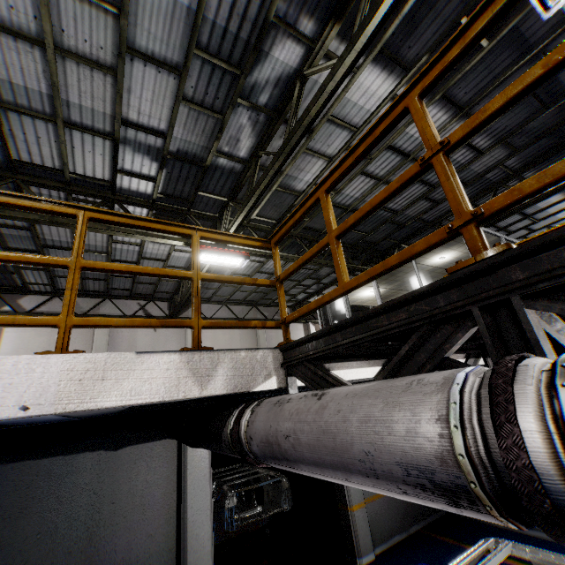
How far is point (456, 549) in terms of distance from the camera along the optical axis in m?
6.48

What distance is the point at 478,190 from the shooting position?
30.6 ft

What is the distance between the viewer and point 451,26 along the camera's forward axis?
188 inches

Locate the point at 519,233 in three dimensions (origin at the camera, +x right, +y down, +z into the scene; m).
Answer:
(10.74, -2.22, 12.80)

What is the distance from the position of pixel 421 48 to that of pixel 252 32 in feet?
10.0

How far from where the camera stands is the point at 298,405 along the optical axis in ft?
5.76

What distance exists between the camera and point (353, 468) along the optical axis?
4.20ft

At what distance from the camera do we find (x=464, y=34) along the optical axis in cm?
163

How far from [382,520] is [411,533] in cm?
107

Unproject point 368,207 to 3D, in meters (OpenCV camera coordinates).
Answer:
(0.65, -0.57, 2.14)

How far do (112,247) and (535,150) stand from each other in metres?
13.3

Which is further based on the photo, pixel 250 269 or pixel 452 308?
pixel 250 269

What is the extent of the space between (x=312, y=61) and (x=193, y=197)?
443 centimetres

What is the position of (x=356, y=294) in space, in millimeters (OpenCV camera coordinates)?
(2944, 476, 11281)

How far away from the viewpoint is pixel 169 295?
563 inches

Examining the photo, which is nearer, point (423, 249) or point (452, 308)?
point (452, 308)

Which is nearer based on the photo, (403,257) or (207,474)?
(403,257)

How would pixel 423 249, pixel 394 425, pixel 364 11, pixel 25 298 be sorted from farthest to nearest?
pixel 25 298, pixel 364 11, pixel 423 249, pixel 394 425

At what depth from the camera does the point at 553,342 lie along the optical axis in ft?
4.68

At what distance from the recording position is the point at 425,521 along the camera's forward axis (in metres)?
7.77

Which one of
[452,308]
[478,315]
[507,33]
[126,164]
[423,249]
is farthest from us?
[126,164]

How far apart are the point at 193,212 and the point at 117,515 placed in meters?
7.04

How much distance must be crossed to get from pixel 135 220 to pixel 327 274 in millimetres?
12214
